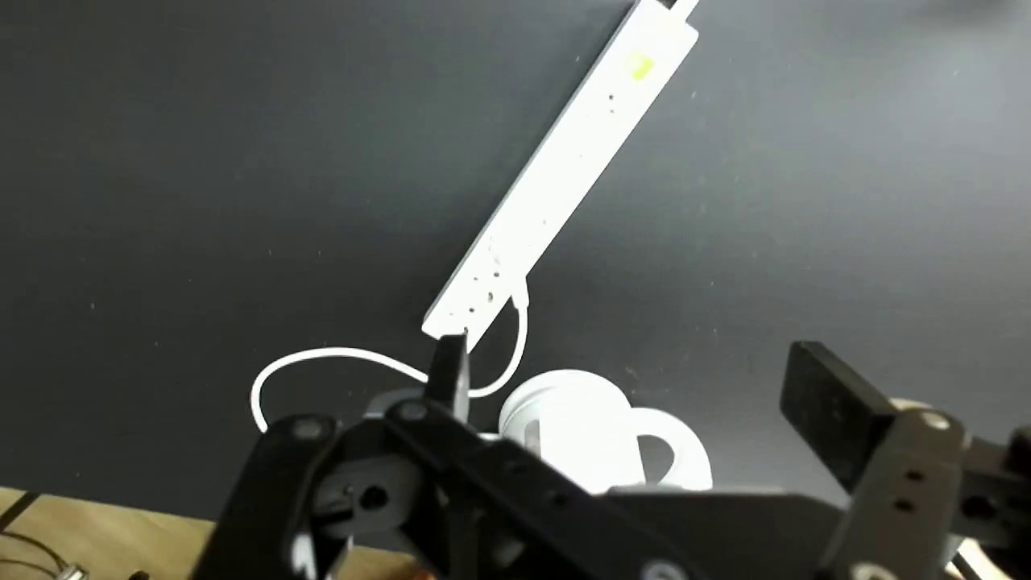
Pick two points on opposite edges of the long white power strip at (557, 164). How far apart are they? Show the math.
Real size ≈ 5.3 cm
Edge pixels: (536, 149), (589, 187)
Size in pixels = √((589 - 536)² + (187 - 149)²) = 65 px
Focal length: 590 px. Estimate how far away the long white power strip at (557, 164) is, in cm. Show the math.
Distance = focal length · real size / size in pixels = 590 · 5.3 / 65 = 48.1 cm
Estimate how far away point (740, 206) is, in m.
0.513
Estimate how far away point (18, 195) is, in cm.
51.5
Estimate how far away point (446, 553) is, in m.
0.102
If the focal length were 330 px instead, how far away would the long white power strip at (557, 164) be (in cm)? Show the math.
Distance = focal length · real size / size in pixels = 330 · 5.3 / 65 = 26.9 cm
